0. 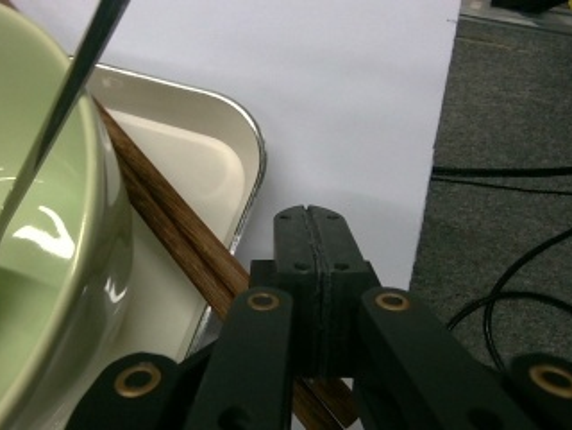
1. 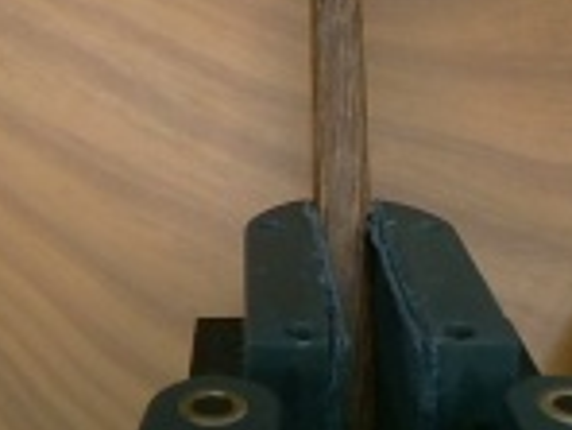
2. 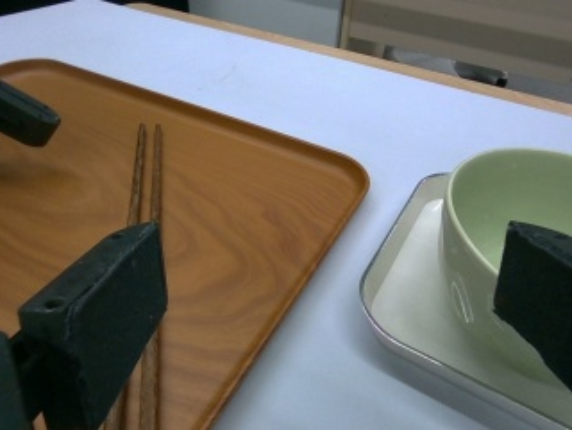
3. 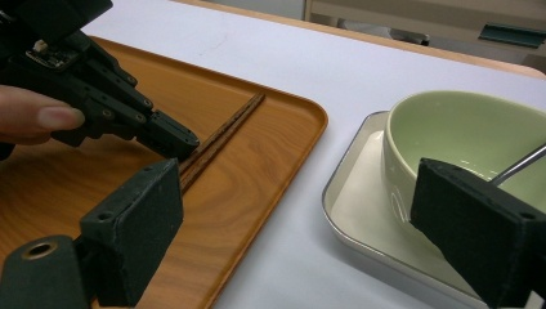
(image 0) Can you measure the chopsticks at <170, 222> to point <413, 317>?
approx. 7.7 centimetres

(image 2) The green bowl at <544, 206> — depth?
approx. 20.6 centimetres

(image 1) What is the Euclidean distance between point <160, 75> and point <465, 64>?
approx. 4.9 centimetres

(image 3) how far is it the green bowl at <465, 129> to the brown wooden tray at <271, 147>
approx. 14.5 centimetres

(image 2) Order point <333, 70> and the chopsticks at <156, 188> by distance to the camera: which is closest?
the chopsticks at <156, 188>

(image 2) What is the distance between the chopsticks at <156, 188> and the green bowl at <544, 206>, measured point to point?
approx. 23.4 centimetres

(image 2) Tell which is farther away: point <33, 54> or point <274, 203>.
point <33, 54>

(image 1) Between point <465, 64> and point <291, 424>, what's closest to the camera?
point <291, 424>

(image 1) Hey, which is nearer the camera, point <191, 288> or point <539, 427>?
point <539, 427>

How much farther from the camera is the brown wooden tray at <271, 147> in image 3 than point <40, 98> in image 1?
10.4 centimetres

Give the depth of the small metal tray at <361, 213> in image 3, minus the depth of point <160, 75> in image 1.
6.0 centimetres

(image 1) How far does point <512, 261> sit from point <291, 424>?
approx. 6.1 centimetres

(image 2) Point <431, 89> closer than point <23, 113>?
nope

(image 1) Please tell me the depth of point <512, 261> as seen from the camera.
approx. 12.7 centimetres

